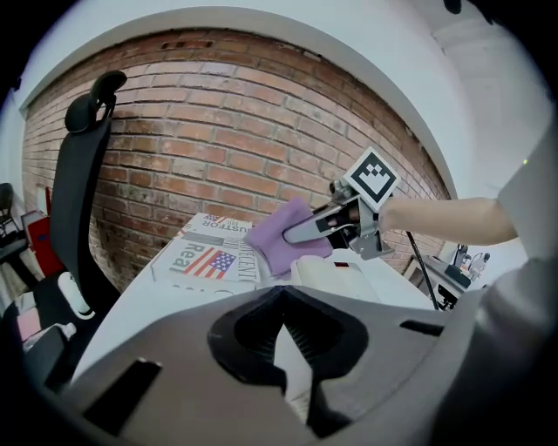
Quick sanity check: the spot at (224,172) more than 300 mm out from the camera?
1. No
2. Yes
2

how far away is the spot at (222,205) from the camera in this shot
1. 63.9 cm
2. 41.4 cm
2

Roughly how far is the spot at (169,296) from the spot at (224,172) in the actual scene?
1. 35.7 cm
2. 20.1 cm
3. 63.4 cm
1

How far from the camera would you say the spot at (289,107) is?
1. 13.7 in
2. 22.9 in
1

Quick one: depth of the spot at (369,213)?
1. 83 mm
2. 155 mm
2

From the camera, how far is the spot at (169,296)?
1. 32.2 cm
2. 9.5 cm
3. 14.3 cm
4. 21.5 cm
3

